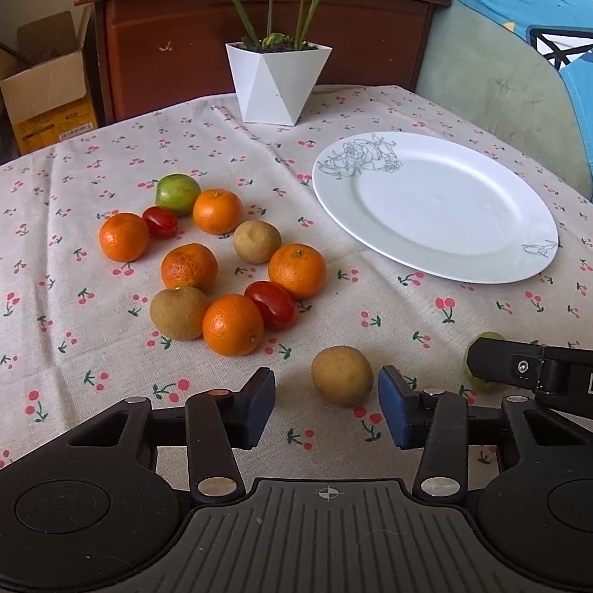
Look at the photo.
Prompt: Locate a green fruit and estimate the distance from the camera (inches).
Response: (x=177, y=194), 9.2 in

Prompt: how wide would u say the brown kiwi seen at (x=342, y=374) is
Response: Approximately 1.0 in

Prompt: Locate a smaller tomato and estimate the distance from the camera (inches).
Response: (x=159, y=222), 9.0 in

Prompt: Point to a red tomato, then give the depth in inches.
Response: (x=272, y=304), 7.5 in

